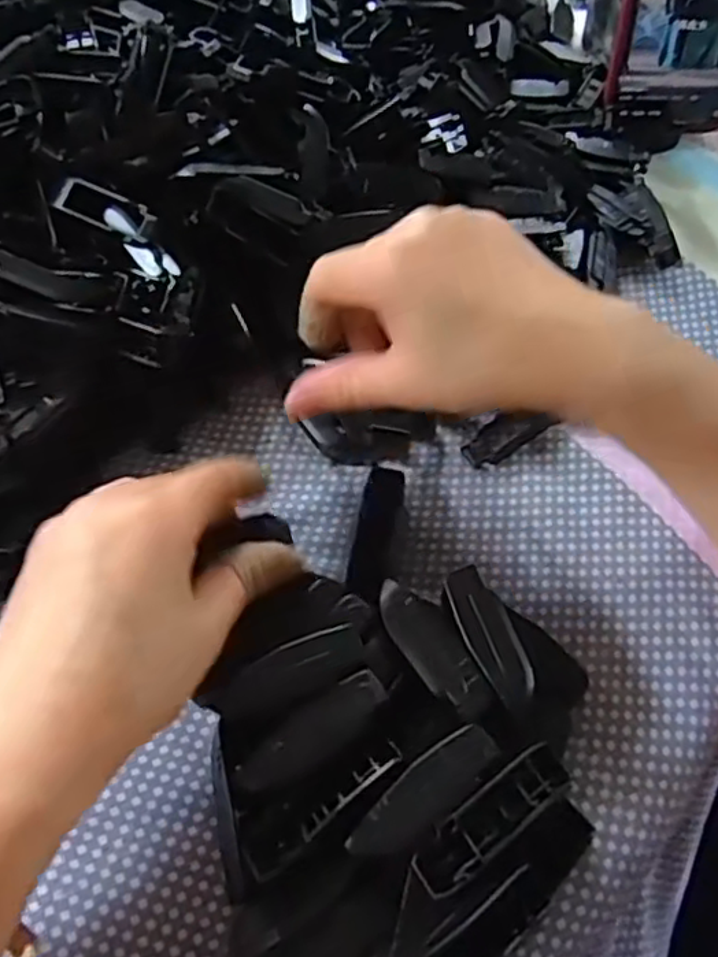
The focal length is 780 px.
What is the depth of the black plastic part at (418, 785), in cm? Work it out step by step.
Edges: (357, 857), (488, 734)
True size ≈ 5.7 cm
Size in the image = √((488 - 357)² + (857 - 734)²) = 180 px
Distance = focal length × true size / size in the image = 780 × 5.7 / 180 = 24.7 cm
